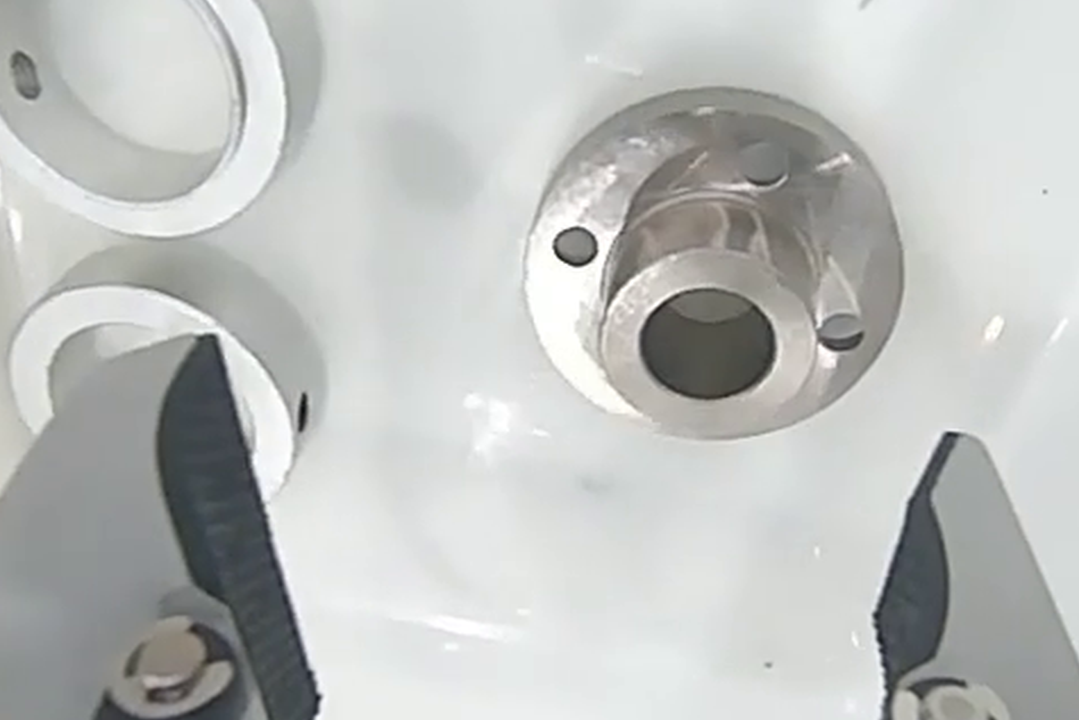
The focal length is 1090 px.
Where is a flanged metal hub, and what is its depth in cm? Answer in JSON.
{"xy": [712, 253], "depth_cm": 14.2}
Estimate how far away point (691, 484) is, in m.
0.196
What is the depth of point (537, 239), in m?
0.159
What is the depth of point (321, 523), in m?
0.209
